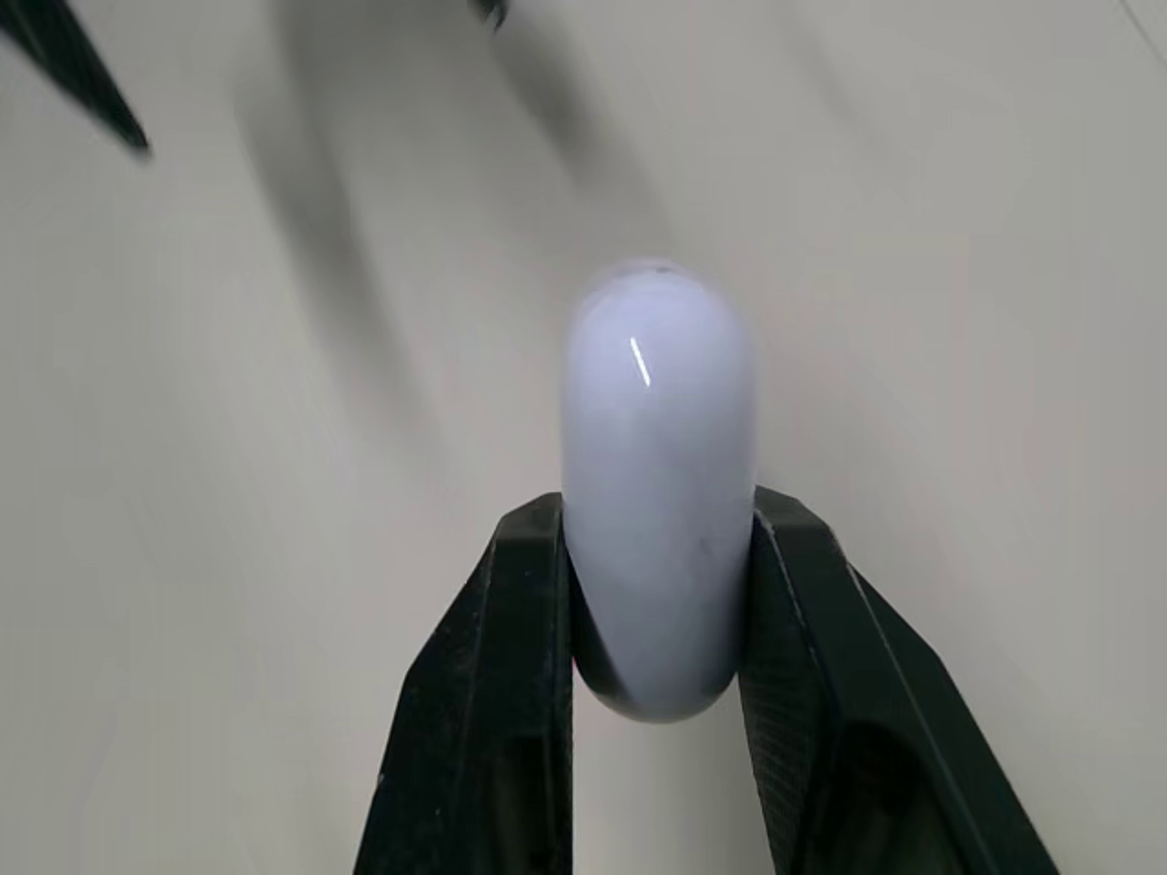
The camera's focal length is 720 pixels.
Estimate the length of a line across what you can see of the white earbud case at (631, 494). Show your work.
Actual size: about 2.0 cm
Opposite edges: (564, 494), (753, 494)
Size in the image = 753 - 564 = 189 px
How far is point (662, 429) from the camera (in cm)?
6.8
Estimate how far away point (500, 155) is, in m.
0.204
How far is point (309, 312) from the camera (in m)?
0.195
